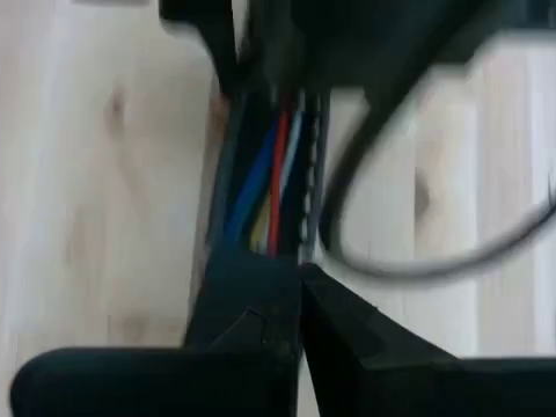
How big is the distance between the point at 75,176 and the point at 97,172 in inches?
0.43

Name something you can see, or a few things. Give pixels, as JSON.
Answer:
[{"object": "cables", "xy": [276, 174]}]

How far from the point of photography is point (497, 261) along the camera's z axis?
0.235 meters

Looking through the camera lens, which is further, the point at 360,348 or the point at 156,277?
the point at 156,277

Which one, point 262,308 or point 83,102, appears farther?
point 83,102

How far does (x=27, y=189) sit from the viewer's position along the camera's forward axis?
0.181 meters

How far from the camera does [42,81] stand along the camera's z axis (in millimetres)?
190

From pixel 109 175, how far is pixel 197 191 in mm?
46

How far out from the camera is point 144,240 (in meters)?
0.190

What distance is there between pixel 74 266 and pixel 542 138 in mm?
296

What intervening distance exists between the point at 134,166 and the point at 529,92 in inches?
10.18

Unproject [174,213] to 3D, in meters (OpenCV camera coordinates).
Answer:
(-0.055, 0.003, 0.196)

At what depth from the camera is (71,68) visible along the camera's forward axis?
0.194 meters

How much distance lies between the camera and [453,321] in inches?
8.77

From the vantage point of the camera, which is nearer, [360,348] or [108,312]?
[360,348]

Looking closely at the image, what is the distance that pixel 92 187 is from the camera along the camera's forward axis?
0.618 ft

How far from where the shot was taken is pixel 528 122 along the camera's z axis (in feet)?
0.834

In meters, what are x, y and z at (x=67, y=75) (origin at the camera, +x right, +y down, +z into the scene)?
(-0.112, -0.071, 0.193)
